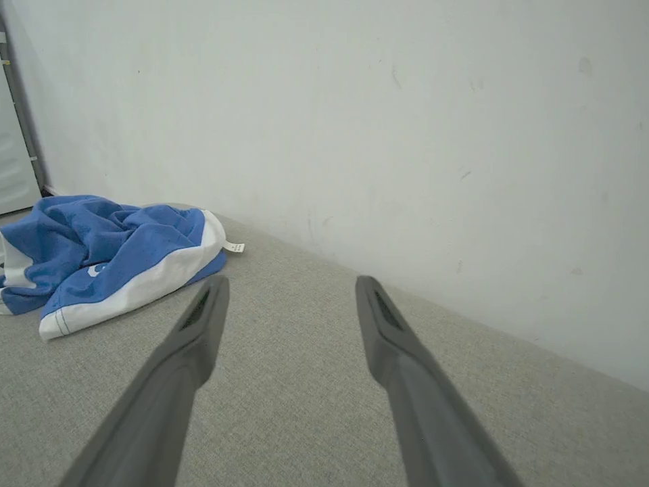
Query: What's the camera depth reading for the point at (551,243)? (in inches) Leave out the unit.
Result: 16.2
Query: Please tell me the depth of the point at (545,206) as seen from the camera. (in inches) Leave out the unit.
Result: 15.8
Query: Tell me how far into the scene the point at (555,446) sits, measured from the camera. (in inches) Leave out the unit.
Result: 9.4
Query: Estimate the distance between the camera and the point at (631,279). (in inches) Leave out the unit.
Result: 15.0
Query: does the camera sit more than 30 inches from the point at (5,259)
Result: No
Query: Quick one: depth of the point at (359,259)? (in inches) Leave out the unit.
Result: 22.9
